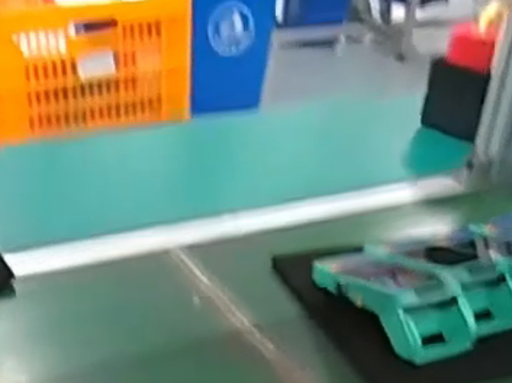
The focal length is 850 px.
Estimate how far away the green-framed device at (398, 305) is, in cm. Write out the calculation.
Opposite edges: (344, 253), (461, 353)
Physical span ~ 15.1 cm
Apparent span = sqrt((461 - 344)**2 + (353 - 253)**2) = 154 px
Depth = focal length * physical span / apparent span = 850 * 15.1 / 154 = 83.3 cm
